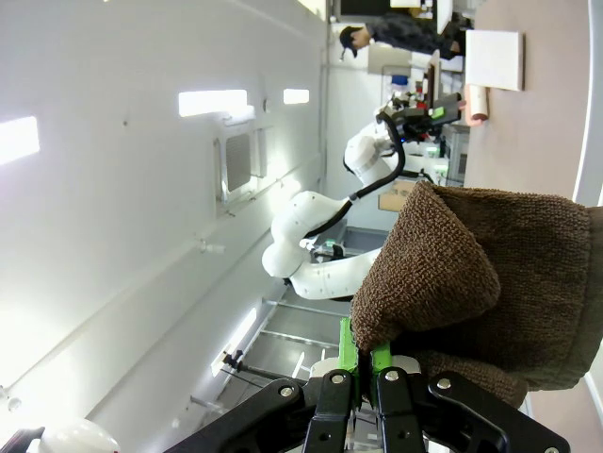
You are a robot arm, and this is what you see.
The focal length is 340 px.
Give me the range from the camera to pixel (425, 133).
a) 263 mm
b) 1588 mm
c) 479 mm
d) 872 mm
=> d)
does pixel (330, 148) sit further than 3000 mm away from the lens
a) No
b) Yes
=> b)
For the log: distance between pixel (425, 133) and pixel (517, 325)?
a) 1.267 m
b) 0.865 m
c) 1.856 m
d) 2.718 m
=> b)
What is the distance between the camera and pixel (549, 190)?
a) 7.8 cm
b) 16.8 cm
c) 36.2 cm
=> c)
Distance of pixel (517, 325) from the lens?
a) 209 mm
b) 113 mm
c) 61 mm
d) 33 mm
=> b)
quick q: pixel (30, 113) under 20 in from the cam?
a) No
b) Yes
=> a)
